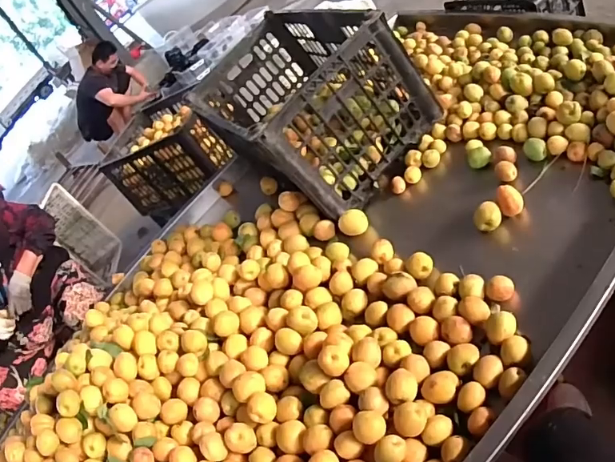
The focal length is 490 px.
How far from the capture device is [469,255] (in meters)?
0.778

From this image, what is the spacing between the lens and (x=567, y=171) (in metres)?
0.764

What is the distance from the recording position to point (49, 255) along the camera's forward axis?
57.75 inches

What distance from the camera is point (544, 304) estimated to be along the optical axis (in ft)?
2.069

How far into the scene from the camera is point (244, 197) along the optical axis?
130.2cm

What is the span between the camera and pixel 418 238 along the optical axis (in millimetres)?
868

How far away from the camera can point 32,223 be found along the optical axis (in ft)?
4.718

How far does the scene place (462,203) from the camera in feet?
2.865

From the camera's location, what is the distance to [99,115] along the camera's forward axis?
10.531 feet
